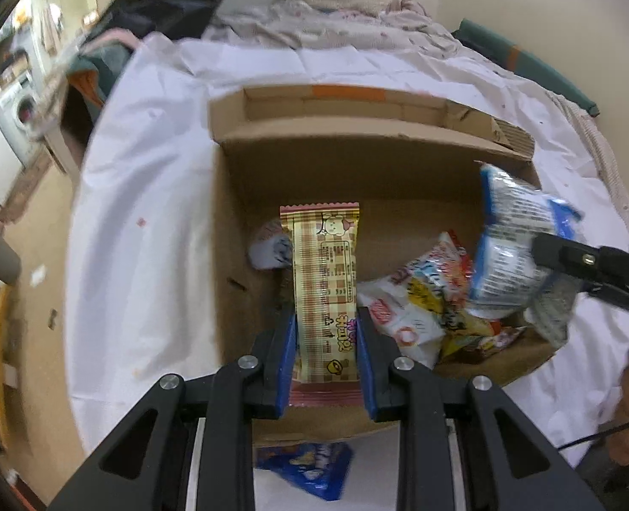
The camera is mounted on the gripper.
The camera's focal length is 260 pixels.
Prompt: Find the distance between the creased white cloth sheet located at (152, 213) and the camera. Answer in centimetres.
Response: 27.1 cm

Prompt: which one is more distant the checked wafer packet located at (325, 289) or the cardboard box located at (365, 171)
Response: the cardboard box

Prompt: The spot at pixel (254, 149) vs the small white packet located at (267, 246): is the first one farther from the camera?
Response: no

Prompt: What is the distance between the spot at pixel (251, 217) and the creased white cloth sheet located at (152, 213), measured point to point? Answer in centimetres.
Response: 14.1 cm

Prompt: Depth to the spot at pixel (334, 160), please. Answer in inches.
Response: 7.2 in

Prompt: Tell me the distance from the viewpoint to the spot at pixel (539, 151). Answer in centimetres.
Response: 42.6 cm

